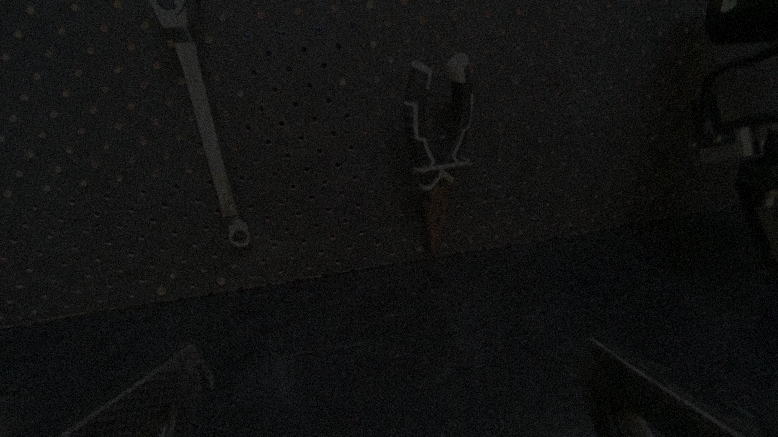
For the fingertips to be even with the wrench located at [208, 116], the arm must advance 0.213m.
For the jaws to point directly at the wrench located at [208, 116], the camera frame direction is up.
